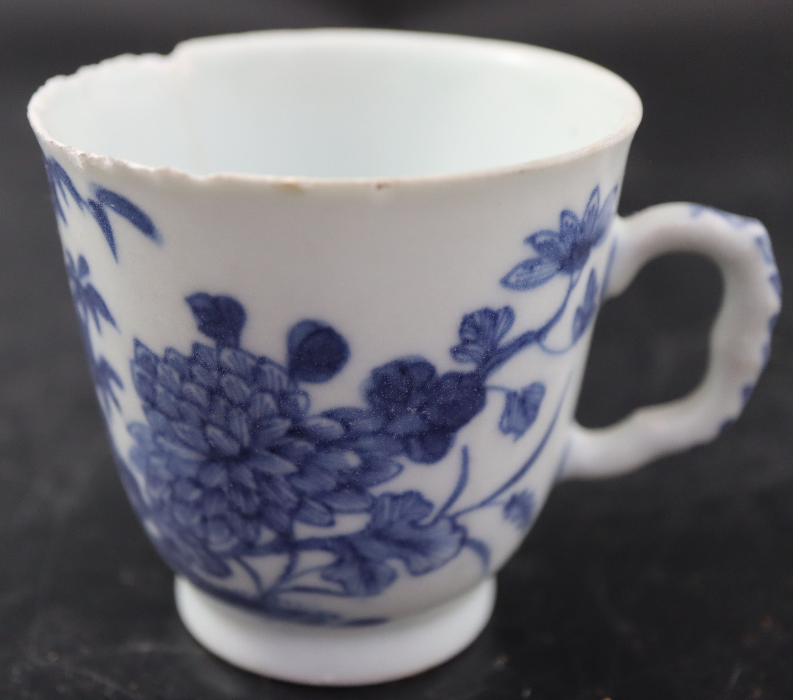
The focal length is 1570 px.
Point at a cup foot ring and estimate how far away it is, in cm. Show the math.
Location: (334, 643)
Endpoints: (189, 631), (474, 638)
Apparent size = √((474 - 189)² + (638 - 631)²) = 285 px
Actual size ≈ 3.3 cm
Distance = focal length × actual size / apparent size = 1570 × 3.3 / 285 = 18.2 cm
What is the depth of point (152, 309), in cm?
15.5
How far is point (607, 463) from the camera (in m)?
0.19
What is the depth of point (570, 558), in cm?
20.3
